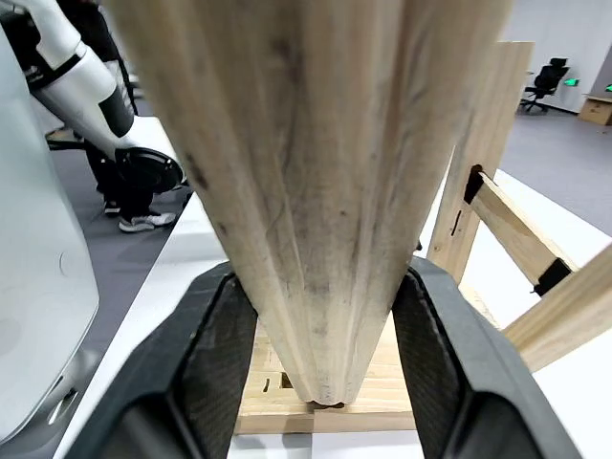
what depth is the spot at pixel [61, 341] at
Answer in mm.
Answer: Measured from the camera, the spot at pixel [61, 341] is 220 millimetres away.
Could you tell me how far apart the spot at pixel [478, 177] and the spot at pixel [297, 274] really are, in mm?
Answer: The direct distance between the spot at pixel [478, 177] and the spot at pixel [297, 274] works out to 231 millimetres.
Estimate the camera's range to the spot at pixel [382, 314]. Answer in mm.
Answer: The scene depth at the spot at pixel [382, 314] is 85 millimetres.
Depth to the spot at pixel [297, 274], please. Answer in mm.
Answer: The depth of the spot at pixel [297, 274] is 69 millimetres.
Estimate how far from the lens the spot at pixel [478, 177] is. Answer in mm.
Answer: Looking through the camera, the spot at pixel [478, 177] is about 242 millimetres away.
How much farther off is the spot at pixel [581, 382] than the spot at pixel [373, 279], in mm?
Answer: Along the optical axis, the spot at pixel [581, 382] lies beyond the spot at pixel [373, 279] by 188 millimetres.
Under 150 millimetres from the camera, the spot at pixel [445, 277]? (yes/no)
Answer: yes
